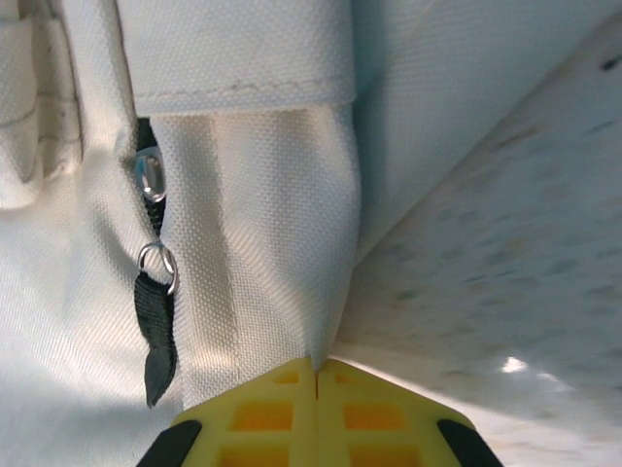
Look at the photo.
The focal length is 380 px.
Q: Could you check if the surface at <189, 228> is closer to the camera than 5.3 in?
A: Yes.
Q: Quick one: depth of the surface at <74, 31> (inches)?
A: About 3.1 in.
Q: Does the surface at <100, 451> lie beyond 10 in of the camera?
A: No.
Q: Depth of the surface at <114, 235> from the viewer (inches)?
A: About 3.8 in.
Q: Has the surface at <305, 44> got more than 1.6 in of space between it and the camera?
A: Yes.
